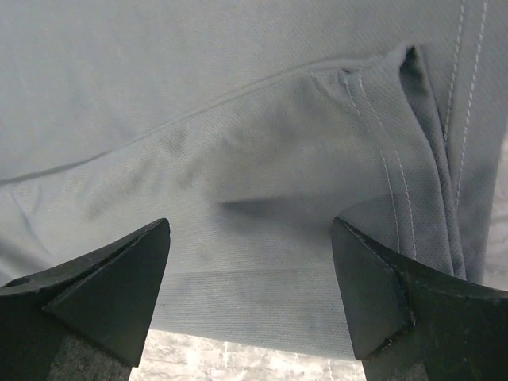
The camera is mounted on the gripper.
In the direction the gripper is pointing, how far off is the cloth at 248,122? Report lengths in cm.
4.0 cm
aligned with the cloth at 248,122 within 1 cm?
Nope
